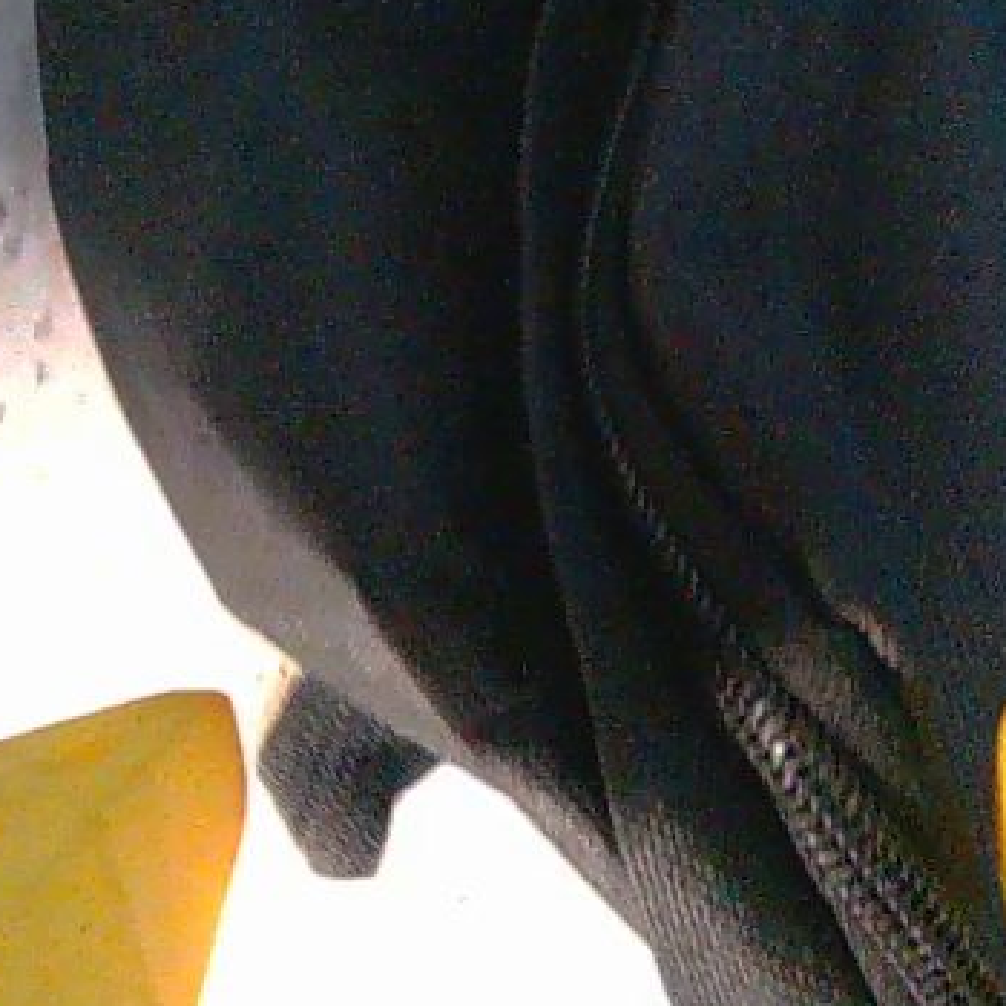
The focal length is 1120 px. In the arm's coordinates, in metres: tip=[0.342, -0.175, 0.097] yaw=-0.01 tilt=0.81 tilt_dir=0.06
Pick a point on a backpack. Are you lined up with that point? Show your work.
Backpack: pixel (783, 205)
Going straight down, the gripper lands at: (352, 569)
Offset right in the image ≈ 0.063 m
Offset up in the image ≈ 0.028 m
Image right, in the arm's axes = (cos(yaw), sin(yaw)) = (cos(-0.01), sin(-0.01)) = (1.000, -0.010)
Image up, in the arm's axes = (-sin(yaw), cos(yaw)) = (0.010, 1.000)
Move = offset right × image right + offset up × image up = 0.063 × (1.000, -0.010) + 0.028 × (0.010, 1.000) = (0.063, 0.027) m
New position = tip + move = (0.342, -0.175) + (0.063, 0.027) = (0.405, -0.148) m
Distance to move = √(0.063² + 0.027²) = 0.069 m
Lined up (within 0.02 m)? 0.069 ≥ 0.02, so no
